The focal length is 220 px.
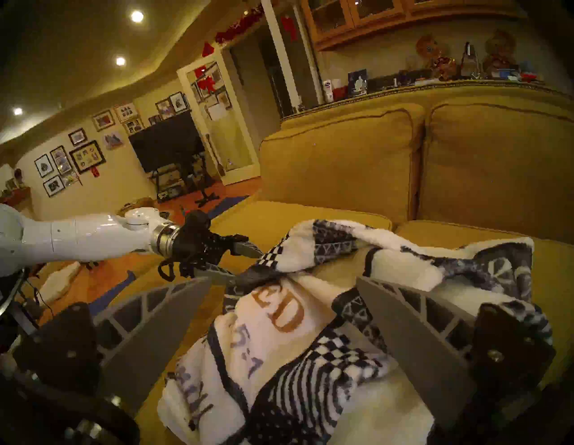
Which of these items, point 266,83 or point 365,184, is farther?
point 266,83

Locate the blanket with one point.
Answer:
(279, 310)

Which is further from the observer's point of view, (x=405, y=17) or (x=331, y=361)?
(x=405, y=17)

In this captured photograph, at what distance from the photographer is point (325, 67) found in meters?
2.084

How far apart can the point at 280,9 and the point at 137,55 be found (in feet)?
10.476

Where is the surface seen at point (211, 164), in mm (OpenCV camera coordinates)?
(-1449, -1129, 4330)

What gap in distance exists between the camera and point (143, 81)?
3782 millimetres

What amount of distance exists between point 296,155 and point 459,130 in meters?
0.490

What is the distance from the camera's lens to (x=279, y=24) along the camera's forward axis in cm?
166.1

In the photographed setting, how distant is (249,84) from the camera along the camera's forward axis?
3.385m

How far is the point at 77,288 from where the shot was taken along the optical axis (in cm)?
219.7

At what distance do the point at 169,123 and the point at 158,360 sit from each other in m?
4.799

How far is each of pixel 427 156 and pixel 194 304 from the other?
0.623 metres

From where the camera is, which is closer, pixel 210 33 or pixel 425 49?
pixel 425 49

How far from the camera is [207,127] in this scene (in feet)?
12.042

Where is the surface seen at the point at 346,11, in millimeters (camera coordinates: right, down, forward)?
(506, -1641, 1425)

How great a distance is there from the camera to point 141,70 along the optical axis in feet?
11.716

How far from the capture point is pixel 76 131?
345.7cm
